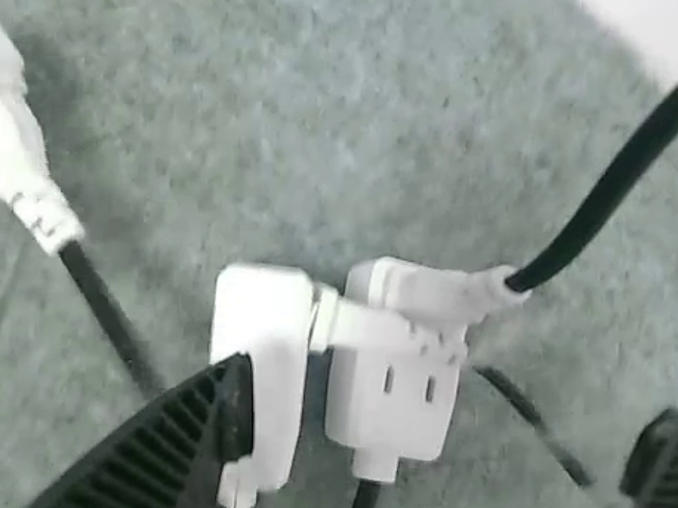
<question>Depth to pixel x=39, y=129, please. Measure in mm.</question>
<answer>160 millimeters</answer>
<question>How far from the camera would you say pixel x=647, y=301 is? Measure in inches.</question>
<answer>8.9 inches</answer>
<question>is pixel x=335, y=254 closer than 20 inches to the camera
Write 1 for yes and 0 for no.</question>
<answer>1</answer>
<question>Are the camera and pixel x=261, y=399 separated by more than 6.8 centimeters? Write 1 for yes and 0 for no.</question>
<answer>1</answer>
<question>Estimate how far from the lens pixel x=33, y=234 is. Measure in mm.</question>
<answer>156 millimeters</answer>
